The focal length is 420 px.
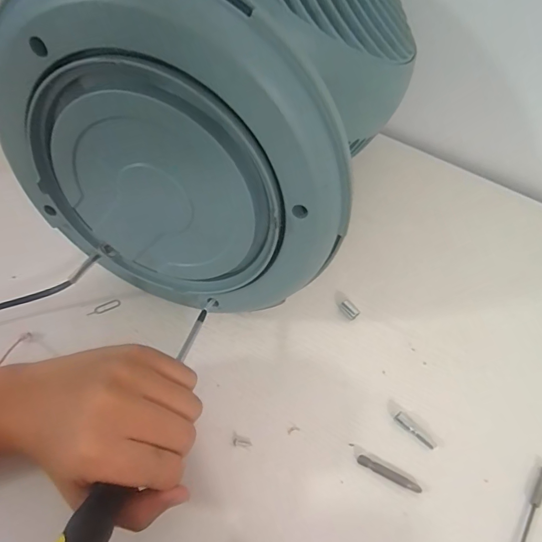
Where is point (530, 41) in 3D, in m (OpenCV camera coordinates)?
(0.264, -0.232, 0.427)

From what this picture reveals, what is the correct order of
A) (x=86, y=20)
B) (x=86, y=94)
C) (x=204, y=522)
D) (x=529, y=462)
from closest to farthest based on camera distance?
(x=86, y=20) → (x=86, y=94) → (x=204, y=522) → (x=529, y=462)

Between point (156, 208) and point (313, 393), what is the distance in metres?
0.190

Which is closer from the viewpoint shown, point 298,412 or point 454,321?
point 298,412

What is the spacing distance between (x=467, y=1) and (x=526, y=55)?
0.090 metres

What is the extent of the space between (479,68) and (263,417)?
428mm

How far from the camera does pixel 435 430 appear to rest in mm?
327

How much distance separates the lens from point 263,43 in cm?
20.7

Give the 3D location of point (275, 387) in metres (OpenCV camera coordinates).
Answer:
(0.004, 0.097, 0.341)

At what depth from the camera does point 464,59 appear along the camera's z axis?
1.485 ft

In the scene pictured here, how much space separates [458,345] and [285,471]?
19.1 centimetres

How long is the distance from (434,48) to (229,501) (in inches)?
18.71

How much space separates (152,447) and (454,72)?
0.476 metres

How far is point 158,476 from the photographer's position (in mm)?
232

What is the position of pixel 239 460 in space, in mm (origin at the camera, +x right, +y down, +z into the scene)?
(-23, 141, 306)

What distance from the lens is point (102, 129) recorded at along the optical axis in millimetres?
252

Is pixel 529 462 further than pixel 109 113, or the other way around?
pixel 529 462

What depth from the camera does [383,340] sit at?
37.2 centimetres

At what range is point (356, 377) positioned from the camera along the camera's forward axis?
351 millimetres

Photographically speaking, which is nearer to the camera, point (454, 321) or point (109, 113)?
point (109, 113)

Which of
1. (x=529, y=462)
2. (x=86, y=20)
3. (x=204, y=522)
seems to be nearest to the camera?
(x=86, y=20)

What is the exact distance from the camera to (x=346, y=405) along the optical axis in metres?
0.336

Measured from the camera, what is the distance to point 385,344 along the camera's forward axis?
0.371 meters
